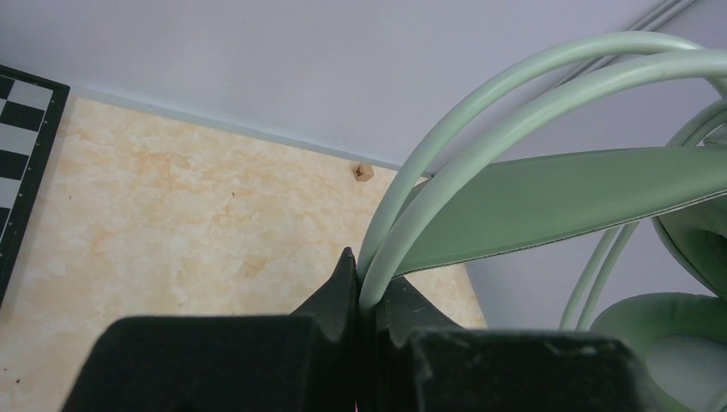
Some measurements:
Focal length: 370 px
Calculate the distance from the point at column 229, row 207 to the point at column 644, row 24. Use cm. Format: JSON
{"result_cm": 83.9}
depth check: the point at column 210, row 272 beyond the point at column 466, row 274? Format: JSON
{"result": false}
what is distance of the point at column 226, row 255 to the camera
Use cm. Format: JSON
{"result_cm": 54.1}
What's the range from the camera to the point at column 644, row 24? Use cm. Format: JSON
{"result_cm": 70.6}
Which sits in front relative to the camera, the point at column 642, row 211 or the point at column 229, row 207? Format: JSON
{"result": "point at column 642, row 211"}
